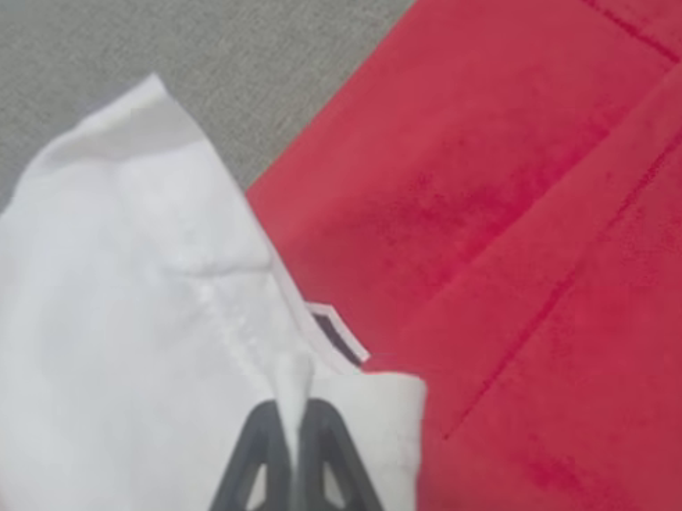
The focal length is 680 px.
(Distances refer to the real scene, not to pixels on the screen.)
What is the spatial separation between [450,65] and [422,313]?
8.0cm

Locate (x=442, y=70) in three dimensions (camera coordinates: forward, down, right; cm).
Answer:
(20.7, -5.3, 2.9)

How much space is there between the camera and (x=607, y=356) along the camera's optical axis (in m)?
0.16

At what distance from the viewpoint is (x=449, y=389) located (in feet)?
0.52

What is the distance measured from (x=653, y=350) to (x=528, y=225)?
42mm

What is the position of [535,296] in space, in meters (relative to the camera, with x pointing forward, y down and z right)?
(0.168, 0.010, 0.047)

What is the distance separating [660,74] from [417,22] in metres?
0.07

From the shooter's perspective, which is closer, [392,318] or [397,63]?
[392,318]

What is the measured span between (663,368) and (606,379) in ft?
0.05

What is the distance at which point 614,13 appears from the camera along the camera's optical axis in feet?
0.69

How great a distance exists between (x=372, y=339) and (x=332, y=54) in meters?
0.11

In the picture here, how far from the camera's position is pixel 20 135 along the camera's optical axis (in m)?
0.23

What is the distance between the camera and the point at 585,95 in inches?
7.85

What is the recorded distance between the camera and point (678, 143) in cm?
18.7

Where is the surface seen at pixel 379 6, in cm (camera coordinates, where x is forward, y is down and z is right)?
(24.4, -8.5, 1.3)

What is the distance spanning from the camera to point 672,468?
0.15m

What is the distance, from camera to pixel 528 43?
208mm

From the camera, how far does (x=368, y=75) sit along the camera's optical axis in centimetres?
21.2

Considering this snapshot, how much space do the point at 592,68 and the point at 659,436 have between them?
10.6 centimetres
